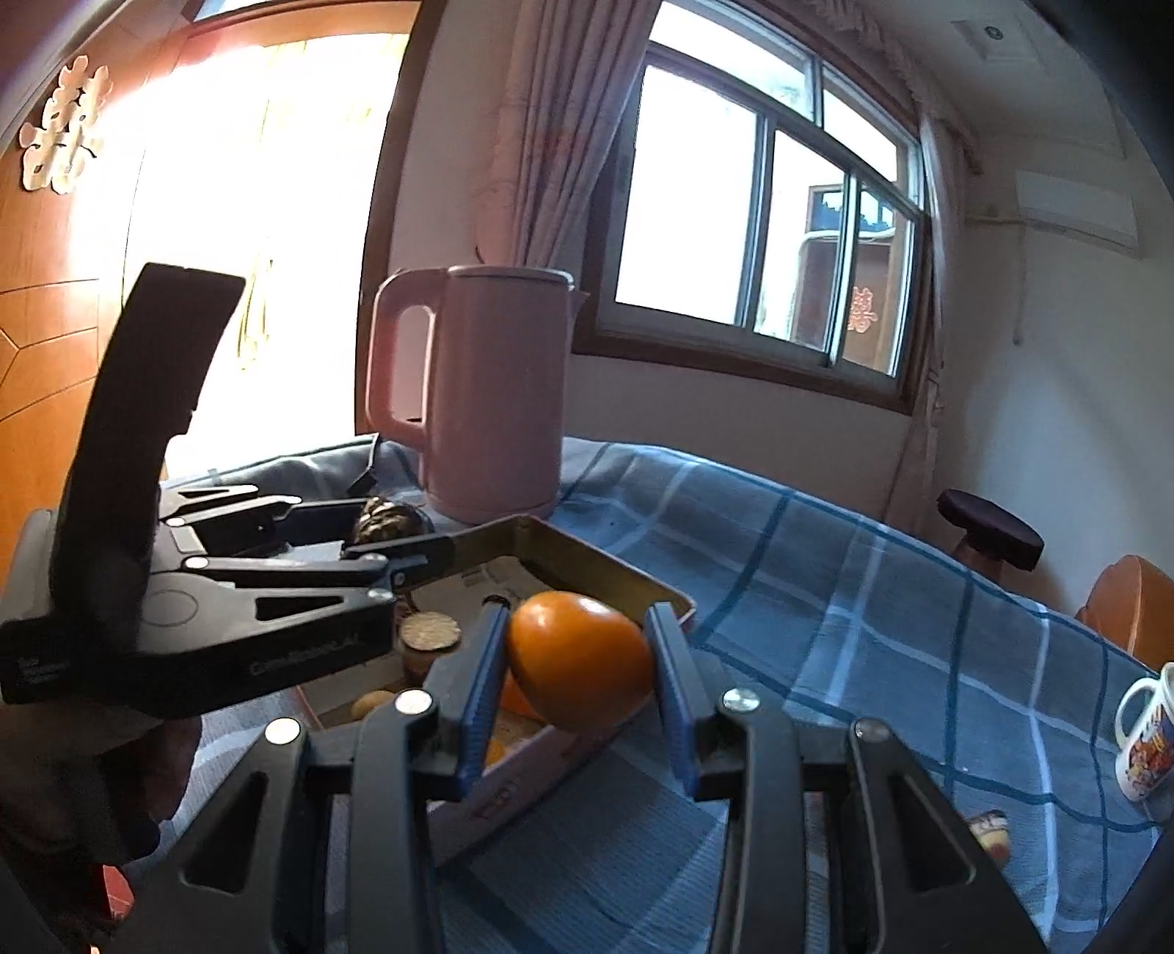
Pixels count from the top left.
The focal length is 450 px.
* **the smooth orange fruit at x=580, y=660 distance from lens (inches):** 4
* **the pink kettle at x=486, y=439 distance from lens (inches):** 15
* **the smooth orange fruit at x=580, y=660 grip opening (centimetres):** 3
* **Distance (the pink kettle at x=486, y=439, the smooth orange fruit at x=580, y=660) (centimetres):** 31
